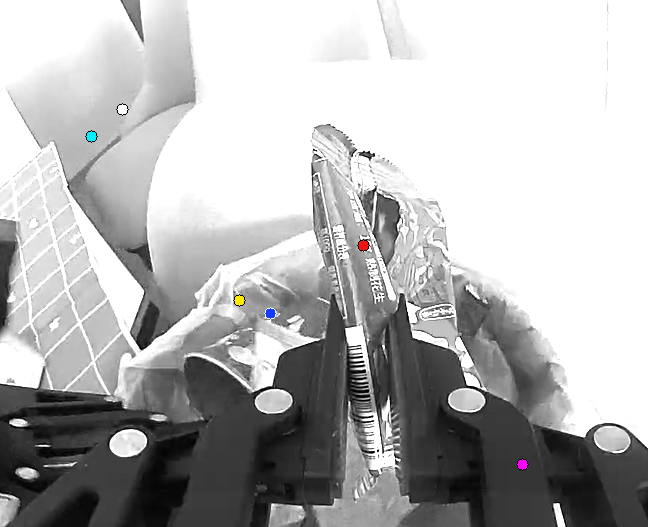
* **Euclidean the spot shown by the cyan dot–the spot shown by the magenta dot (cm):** 248.8
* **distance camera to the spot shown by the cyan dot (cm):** 213.2
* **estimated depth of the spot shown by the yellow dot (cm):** 26.9
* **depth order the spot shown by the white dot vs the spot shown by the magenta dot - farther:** spot shown by the white dot
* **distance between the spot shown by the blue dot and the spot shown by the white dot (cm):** 229.7
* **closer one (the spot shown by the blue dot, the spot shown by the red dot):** spot shown by the red dot
